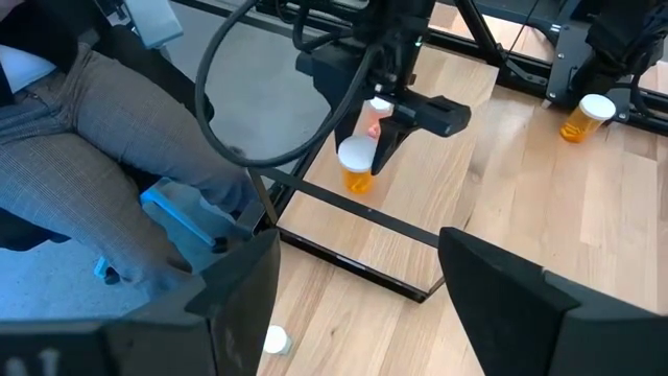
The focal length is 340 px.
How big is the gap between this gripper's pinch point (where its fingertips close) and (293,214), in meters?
0.325

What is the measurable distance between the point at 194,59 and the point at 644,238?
212.1cm

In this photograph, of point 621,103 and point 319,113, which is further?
point 319,113

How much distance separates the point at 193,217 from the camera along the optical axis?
1.316 m

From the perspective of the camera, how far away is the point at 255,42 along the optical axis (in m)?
2.038

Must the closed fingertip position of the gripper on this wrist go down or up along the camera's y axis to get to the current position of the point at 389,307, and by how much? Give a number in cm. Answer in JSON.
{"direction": "down", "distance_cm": 13.5}

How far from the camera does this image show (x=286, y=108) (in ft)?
5.774

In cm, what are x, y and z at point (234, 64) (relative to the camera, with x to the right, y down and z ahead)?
(-57.9, -68.7, 193.8)

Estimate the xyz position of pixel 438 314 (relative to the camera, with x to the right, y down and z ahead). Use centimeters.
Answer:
(12.8, 16.1, 40.9)

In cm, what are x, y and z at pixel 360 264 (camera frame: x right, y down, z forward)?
(3.1, 9.6, 39.7)

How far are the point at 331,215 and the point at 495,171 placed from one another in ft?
0.887

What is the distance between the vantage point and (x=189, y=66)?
1938 mm

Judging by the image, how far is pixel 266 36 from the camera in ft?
6.777

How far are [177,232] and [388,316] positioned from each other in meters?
1.124

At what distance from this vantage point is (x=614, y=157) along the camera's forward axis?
0.522 meters

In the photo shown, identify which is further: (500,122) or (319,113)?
(319,113)

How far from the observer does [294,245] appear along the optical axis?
451mm

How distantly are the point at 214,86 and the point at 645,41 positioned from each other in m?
1.810

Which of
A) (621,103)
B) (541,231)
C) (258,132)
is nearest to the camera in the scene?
(541,231)

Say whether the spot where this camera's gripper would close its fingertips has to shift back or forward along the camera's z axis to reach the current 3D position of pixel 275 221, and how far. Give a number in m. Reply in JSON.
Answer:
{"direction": "forward", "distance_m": 0.312}

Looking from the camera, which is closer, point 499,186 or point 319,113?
point 499,186

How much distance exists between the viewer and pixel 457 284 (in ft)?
0.320

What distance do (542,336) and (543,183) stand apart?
516 millimetres

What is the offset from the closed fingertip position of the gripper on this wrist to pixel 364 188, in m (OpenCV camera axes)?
(0.028, -0.012, 0.315)

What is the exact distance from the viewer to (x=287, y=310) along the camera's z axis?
1.354 ft

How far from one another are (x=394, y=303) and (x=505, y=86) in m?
0.438

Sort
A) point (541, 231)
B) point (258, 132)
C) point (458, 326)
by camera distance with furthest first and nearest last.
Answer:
1. point (258, 132)
2. point (541, 231)
3. point (458, 326)
